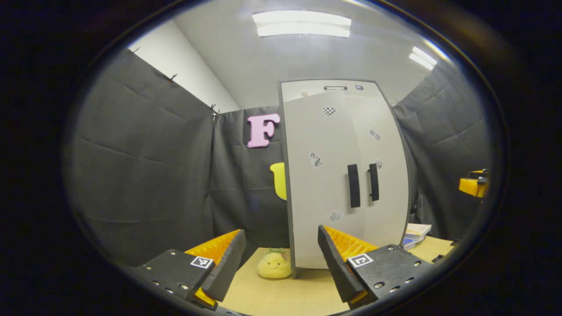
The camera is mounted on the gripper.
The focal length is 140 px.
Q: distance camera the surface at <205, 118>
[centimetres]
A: It's roughly 119.9 centimetres from the lens.
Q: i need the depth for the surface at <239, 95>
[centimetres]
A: Close to 281.5 centimetres.
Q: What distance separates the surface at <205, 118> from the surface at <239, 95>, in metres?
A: They're about 2.024 metres apart.
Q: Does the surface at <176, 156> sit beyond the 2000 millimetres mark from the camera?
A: no
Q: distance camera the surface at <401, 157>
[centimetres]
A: Close to 47.7 centimetres.
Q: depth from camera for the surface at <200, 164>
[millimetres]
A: Estimated at 1061 millimetres.
